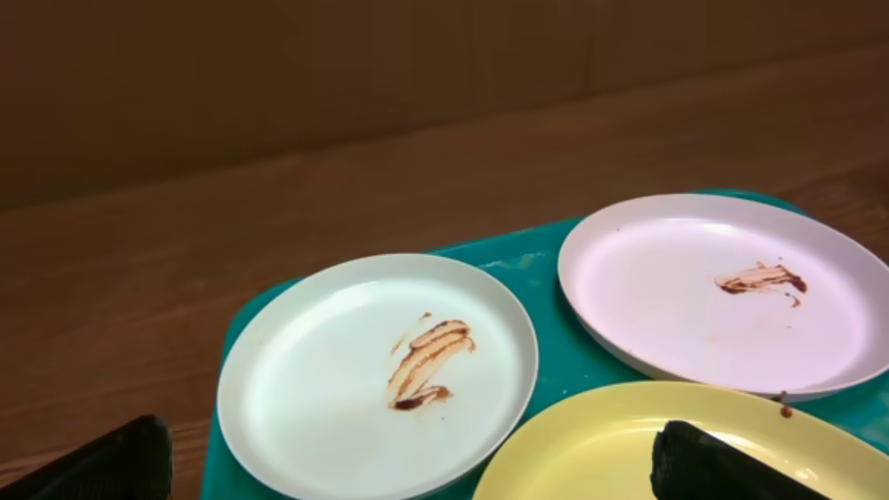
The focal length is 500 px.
Q: robot gripper, avoid the pale yellow plate near x=562, y=490: which vertical image direction?
A: Up.
Q: Which lateral direction should the end effector move to line up with the pale yellow plate near x=562, y=490?
A: Right.
Q: After the gripper moves 0.05 m in its pointing direction, are the fingertips beyond the point level with the pale yellow plate near x=562, y=490?
A: Nope.
